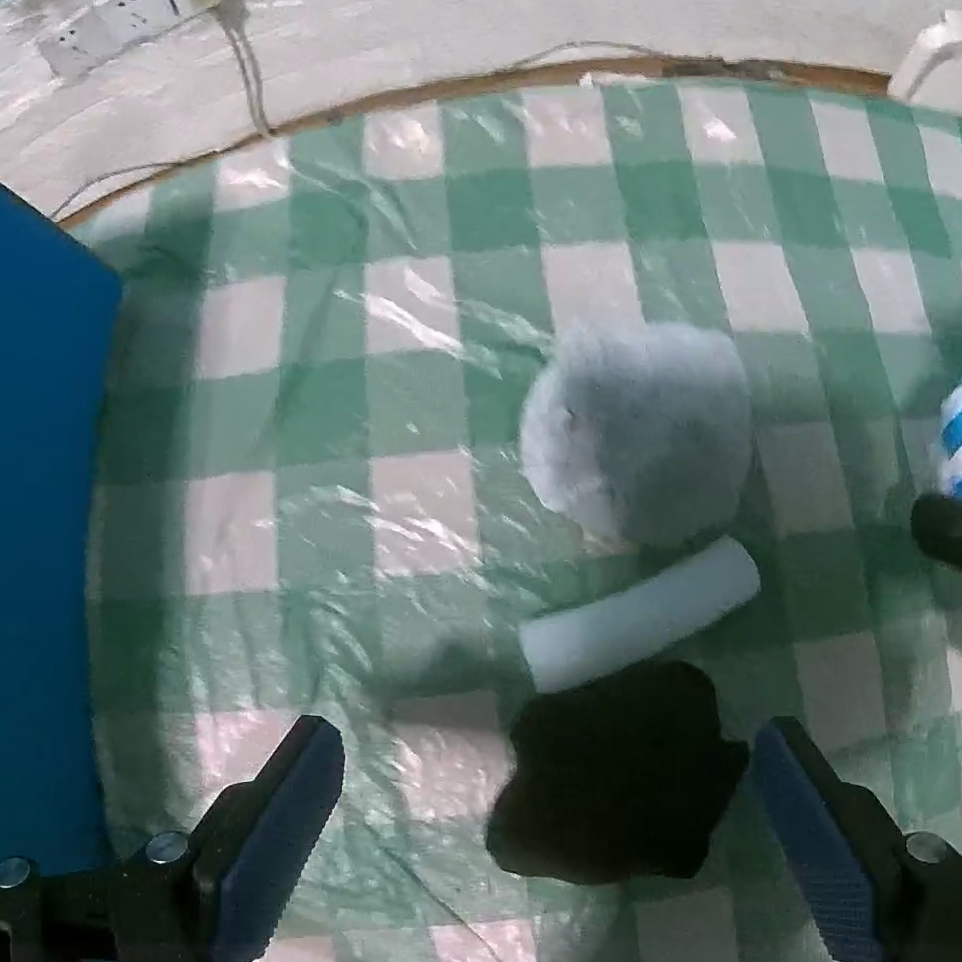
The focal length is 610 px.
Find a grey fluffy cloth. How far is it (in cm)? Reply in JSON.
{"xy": [634, 423], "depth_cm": 13.1}
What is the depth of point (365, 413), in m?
0.172
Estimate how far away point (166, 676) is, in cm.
14.8
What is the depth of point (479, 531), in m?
0.170
